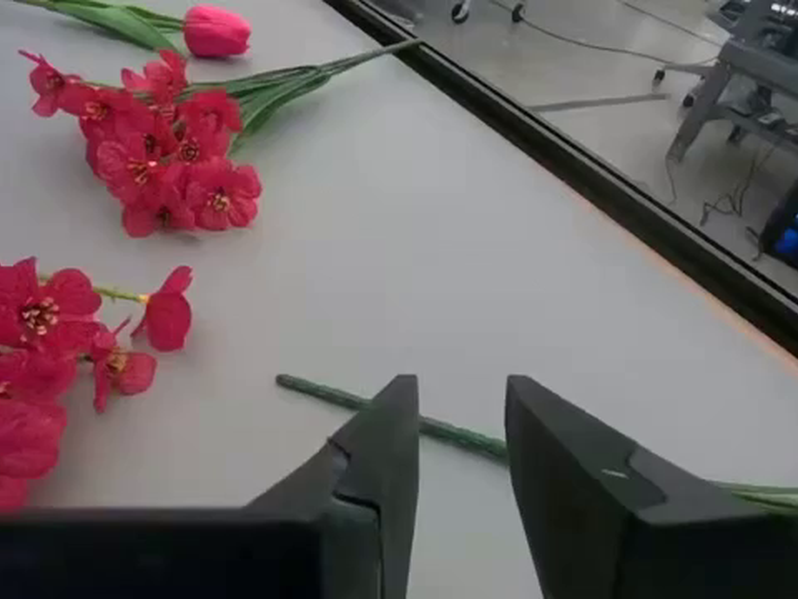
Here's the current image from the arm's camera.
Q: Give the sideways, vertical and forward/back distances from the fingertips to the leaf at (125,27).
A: Roughly 21.8 cm left, 10.6 cm up and 32.9 cm forward.
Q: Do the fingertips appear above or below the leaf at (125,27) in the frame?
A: The fingertips appear below the leaf at (125,27) in the frame.
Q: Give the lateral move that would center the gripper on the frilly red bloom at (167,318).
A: Best guess: 10.0 cm left.
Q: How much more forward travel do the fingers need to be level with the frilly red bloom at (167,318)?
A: Something like 8.3 cm.
